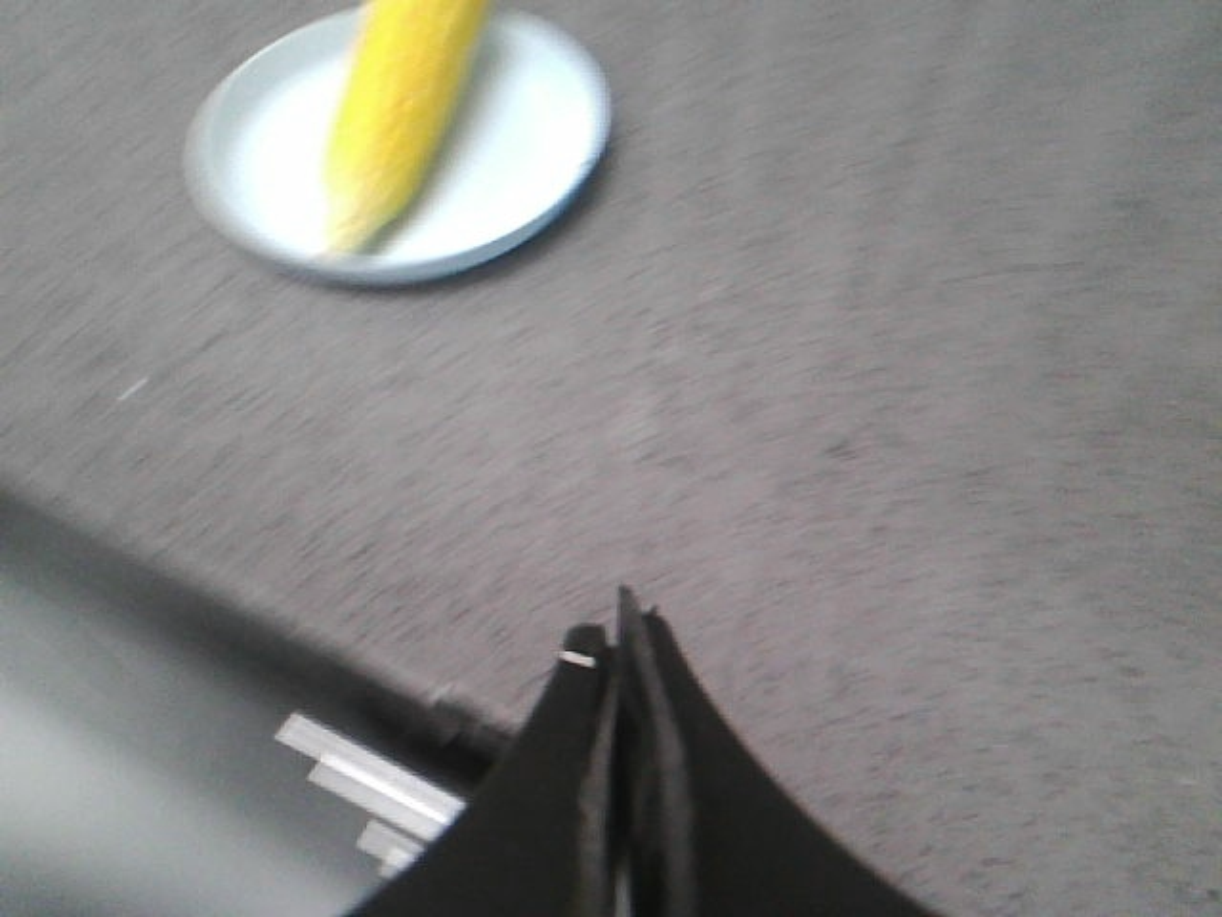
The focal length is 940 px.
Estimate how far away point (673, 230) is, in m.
0.43
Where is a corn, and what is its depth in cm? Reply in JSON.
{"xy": [417, 42], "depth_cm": 42.8}
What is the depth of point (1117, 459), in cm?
36.2
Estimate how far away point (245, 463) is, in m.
0.36
